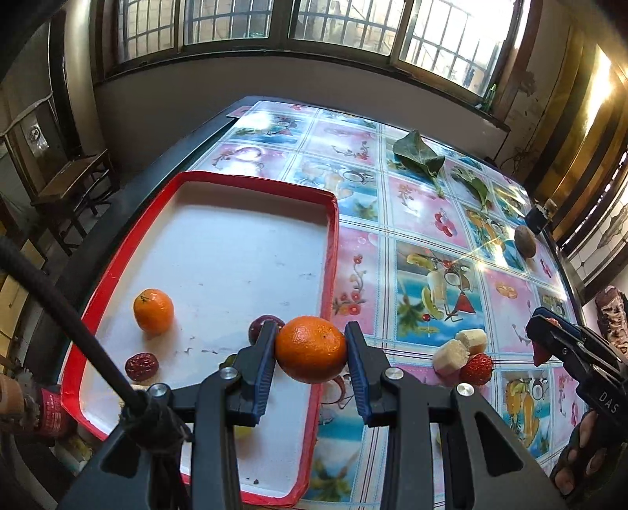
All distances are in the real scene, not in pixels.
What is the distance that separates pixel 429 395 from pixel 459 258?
26.3 cm

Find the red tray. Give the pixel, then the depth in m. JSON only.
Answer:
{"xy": [332, 251], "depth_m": 0.216}

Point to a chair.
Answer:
(74, 184)

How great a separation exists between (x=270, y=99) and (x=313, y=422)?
673mm

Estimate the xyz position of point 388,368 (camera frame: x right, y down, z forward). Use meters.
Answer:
(0.028, 0.038, 0.080)

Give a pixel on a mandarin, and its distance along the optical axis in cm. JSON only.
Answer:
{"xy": [153, 310], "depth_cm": 15.1}

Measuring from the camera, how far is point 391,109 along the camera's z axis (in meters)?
1.000

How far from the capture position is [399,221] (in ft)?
0.971

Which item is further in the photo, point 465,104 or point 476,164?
point 465,104

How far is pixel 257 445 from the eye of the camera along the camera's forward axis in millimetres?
133

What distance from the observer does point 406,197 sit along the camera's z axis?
0.333 meters

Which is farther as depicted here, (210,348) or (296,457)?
(210,348)

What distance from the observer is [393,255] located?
259mm

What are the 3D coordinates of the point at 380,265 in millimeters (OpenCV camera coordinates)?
(73, 0, 249)

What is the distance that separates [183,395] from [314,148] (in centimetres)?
40.5

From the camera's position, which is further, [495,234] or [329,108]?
[329,108]

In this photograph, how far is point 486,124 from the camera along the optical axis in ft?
2.981

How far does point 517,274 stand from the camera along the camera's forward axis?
0.281m

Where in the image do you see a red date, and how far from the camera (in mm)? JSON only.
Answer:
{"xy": [141, 366], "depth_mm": 135}

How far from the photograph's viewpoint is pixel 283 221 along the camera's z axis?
262 mm

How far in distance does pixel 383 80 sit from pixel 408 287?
1.158 meters

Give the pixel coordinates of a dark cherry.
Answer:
[258,327]
